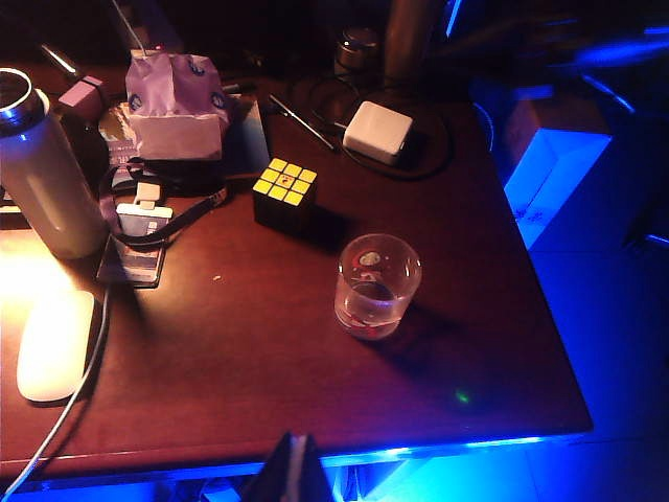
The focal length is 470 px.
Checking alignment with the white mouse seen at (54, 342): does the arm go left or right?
Pretty sure it's left.
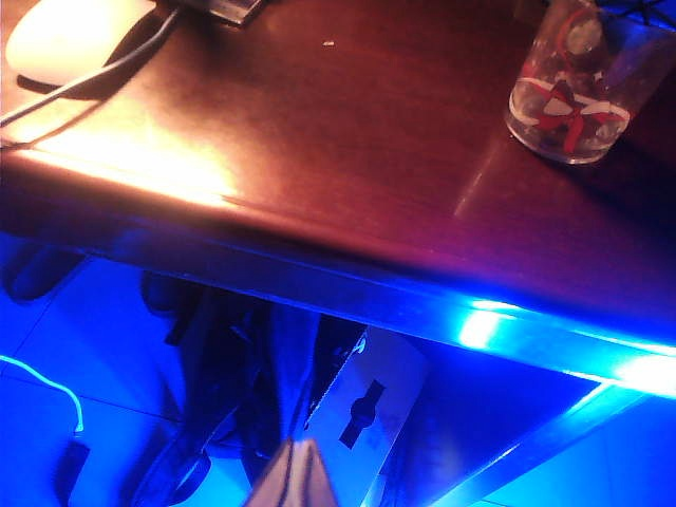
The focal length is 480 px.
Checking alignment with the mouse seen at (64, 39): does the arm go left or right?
Pretty sure it's left.
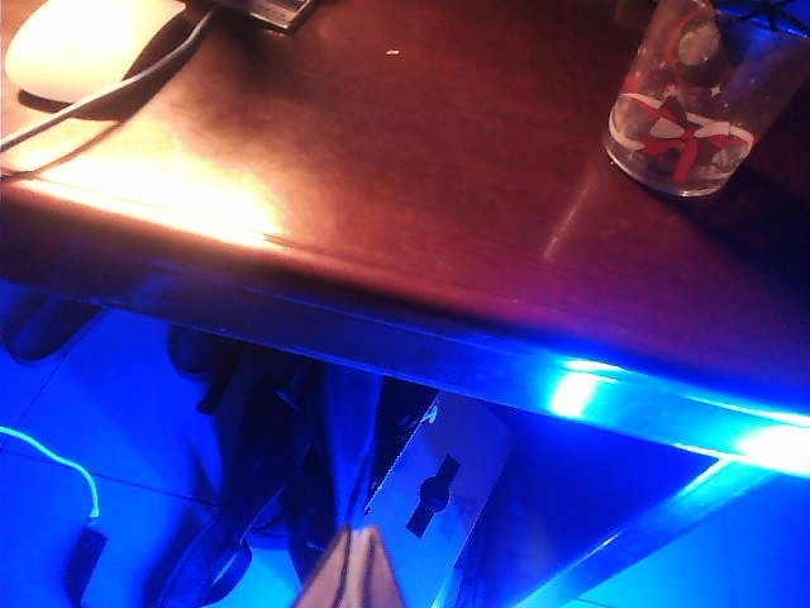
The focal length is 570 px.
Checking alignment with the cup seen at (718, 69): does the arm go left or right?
Pretty sure it's right.
